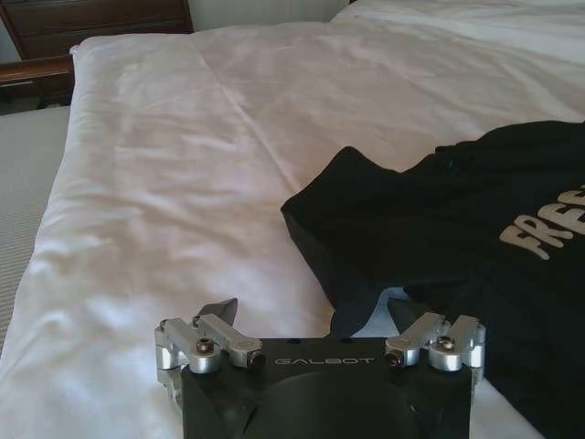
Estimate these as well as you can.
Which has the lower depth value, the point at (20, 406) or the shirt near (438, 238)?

the point at (20, 406)

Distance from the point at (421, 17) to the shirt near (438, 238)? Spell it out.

one hundred seventeen centimetres

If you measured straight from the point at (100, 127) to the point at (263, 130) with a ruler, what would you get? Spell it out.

thirty-two centimetres

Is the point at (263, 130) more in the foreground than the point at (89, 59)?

yep

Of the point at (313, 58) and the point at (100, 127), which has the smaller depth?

the point at (100, 127)

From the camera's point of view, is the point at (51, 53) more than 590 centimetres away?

nope

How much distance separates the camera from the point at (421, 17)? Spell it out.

one hundred twenty-one centimetres

